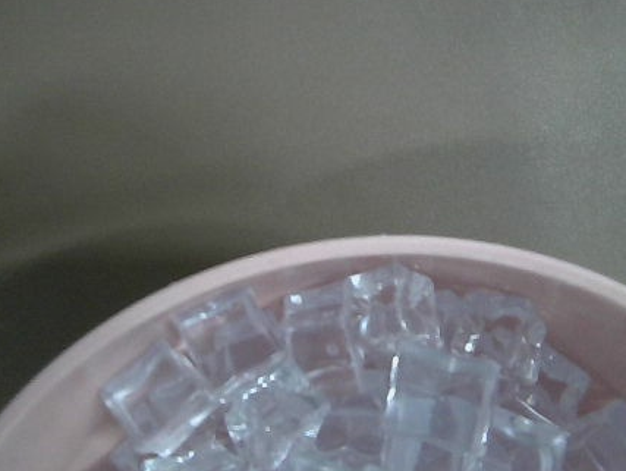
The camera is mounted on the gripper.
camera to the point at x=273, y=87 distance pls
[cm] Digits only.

22

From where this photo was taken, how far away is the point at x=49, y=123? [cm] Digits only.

22

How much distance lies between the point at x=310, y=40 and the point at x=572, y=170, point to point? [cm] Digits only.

10

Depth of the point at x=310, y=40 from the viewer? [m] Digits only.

0.22

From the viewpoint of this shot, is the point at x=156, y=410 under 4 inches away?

no

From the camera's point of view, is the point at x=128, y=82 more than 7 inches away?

yes

